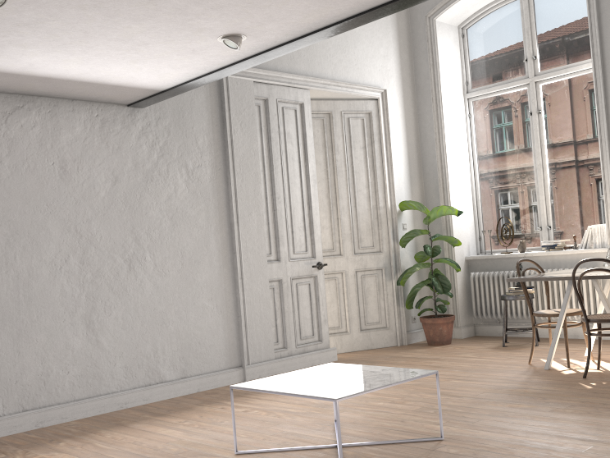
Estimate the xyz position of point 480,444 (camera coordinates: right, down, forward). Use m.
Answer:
(0.96, 1.18, 3.99)

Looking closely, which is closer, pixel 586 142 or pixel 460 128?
pixel 586 142

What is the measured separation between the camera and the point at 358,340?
8.06m

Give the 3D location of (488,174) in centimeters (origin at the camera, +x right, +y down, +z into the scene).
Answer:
(219, -65, 873)

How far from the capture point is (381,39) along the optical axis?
8444 millimetres

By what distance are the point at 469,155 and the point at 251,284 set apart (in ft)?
11.6

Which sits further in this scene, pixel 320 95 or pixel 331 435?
pixel 320 95

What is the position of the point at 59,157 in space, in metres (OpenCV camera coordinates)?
(-1.89, -0.55, 5.57)

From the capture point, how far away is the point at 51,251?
17.9 feet

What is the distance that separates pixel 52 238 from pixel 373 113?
4142mm

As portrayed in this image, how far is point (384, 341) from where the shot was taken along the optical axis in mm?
8168

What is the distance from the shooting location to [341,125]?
26.7 ft

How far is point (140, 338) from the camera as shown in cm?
593

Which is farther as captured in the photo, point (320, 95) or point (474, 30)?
point (474, 30)

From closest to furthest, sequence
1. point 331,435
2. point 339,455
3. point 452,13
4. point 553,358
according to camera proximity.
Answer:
point 339,455 → point 331,435 → point 553,358 → point 452,13

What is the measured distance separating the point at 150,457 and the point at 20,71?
8.62ft

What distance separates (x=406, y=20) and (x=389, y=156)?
1.76 metres

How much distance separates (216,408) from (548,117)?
5.03 m

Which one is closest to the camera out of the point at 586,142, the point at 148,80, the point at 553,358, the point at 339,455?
the point at 339,455

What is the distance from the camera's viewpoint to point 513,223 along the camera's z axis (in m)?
8.51

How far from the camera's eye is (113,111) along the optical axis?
5.93m

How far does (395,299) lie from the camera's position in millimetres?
8234

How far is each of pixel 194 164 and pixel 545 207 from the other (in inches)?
160
